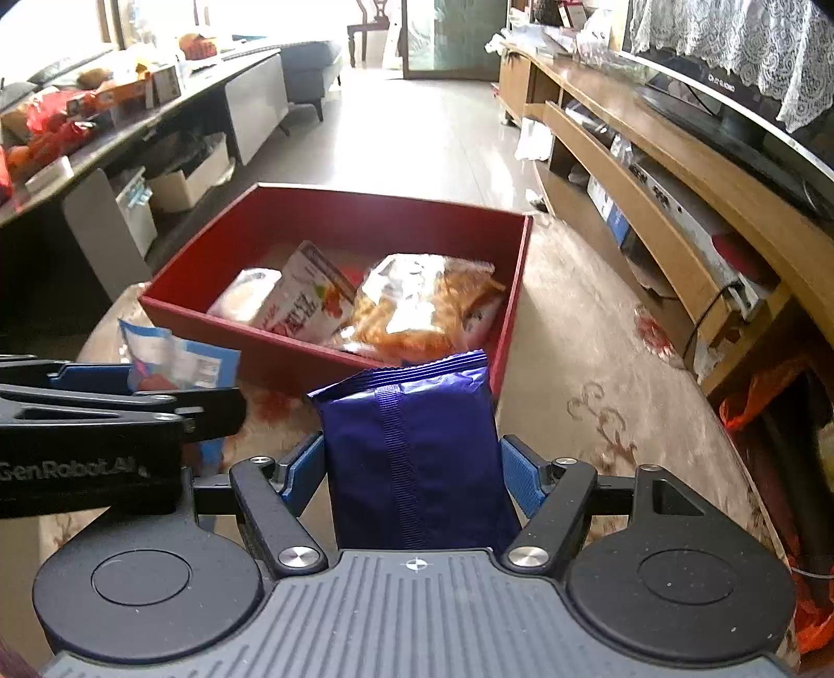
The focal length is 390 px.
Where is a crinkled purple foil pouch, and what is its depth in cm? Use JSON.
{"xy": [412, 443], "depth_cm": 12.6}
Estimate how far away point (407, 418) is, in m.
0.129
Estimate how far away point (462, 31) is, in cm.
184.5
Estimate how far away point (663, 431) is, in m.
0.242
